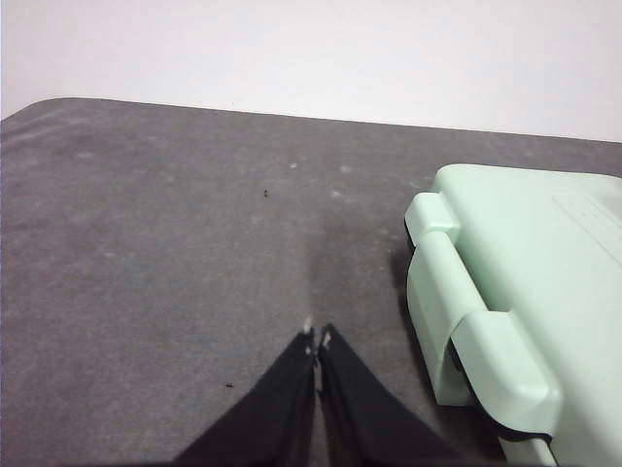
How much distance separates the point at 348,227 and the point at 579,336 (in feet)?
0.835

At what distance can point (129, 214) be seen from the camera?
0.400 meters

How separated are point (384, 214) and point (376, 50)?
1.072 feet

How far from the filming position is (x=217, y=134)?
59.6 cm

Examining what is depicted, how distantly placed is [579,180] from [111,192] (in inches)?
16.16

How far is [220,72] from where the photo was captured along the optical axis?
664 millimetres

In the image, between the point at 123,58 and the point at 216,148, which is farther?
the point at 123,58

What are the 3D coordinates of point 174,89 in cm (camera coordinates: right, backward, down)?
(-21.9, -67.4, -22.0)

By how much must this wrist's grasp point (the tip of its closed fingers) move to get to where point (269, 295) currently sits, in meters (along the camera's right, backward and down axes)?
(-0.037, -0.202, 0.016)

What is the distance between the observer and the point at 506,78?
2.257ft

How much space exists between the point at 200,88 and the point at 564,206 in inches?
21.73

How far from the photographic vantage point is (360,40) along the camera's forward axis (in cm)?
64.9

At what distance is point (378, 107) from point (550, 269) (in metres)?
0.524

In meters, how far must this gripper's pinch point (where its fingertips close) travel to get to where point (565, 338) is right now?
0.121

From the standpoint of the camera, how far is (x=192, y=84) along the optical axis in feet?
2.203

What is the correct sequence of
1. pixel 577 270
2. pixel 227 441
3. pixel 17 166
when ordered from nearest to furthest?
pixel 227 441 < pixel 577 270 < pixel 17 166

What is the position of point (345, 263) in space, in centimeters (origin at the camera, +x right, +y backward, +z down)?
(2.3, -37.1, 2.5)

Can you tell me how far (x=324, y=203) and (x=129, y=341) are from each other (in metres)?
0.241

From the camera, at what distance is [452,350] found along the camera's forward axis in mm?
220

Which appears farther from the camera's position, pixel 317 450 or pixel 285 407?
pixel 317 450

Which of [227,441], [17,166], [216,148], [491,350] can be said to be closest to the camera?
[227,441]

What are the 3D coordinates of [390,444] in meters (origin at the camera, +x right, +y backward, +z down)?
(0.011, -0.069, 0.033)

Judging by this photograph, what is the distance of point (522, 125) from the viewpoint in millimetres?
730

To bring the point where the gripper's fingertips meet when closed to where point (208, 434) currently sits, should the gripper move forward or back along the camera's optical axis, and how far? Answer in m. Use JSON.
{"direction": "back", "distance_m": 0.050}

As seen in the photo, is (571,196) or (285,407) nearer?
(285,407)

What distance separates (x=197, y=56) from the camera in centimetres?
65.1

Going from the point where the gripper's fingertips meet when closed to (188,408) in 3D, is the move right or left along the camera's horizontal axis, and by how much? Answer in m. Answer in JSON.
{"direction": "left", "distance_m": 0.071}
